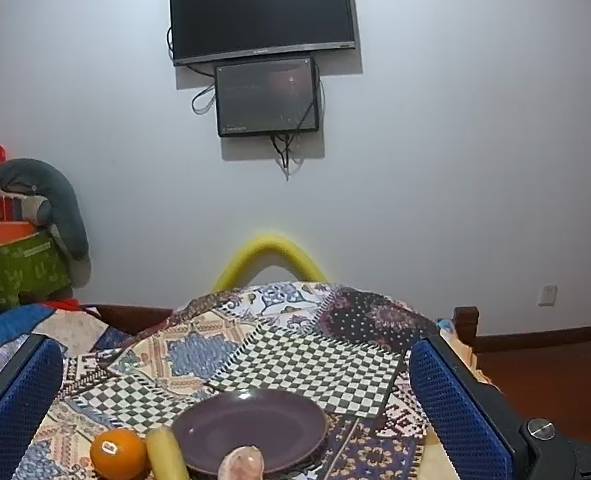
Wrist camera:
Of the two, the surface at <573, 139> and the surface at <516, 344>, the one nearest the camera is the surface at <573, 139>.
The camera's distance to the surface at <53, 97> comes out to 1.65 meters.
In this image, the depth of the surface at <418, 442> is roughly 0.45 meters.
